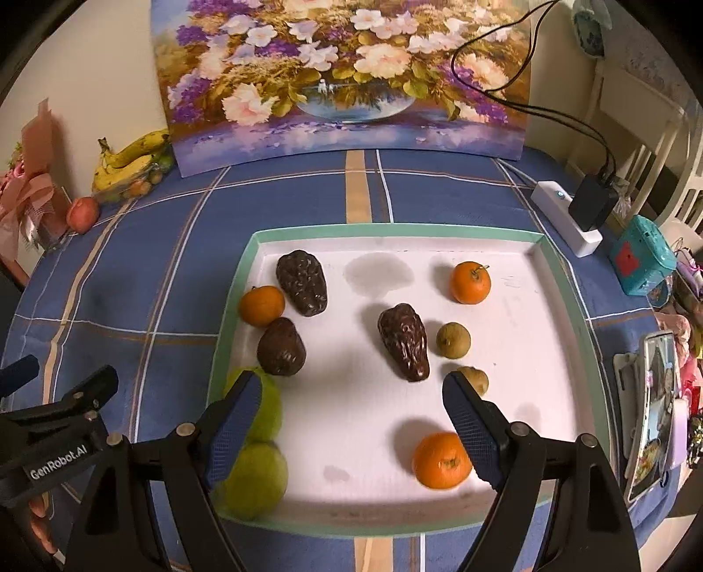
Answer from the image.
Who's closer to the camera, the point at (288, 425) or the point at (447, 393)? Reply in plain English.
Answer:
The point at (447, 393) sits closer.
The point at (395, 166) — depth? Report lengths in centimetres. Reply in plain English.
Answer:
32.6 cm or so.
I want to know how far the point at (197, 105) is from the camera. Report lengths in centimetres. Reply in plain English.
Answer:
Close to 28.4 cm.
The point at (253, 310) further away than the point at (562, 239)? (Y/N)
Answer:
N
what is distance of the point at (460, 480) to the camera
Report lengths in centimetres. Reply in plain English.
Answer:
It's 12.2 cm away.
